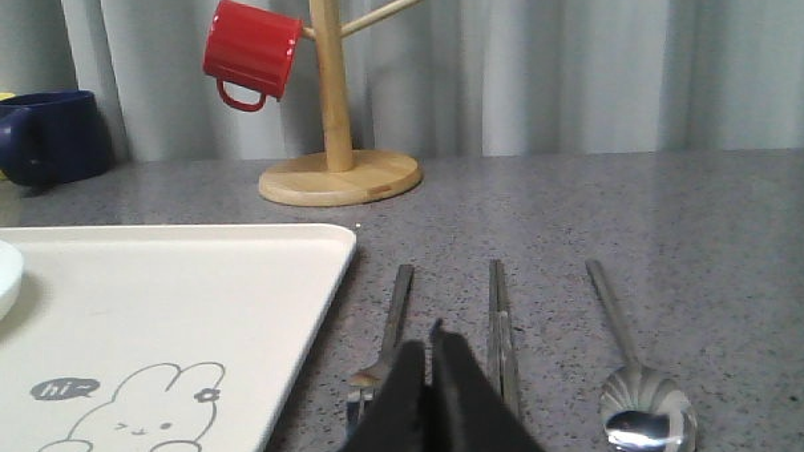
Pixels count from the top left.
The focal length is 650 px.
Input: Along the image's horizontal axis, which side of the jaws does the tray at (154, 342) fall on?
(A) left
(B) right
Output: A
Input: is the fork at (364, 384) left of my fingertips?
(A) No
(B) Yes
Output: B
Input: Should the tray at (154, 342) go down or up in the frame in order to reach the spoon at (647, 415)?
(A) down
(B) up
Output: A
